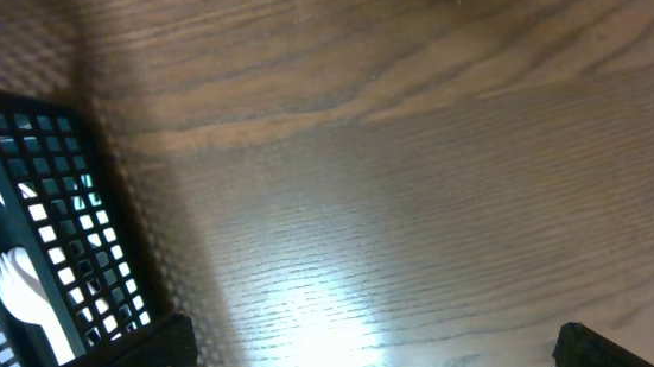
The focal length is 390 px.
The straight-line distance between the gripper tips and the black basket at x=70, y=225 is 213 millimetres.
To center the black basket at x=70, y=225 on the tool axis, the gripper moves 173 millimetres to the left and 28 millimetres down.
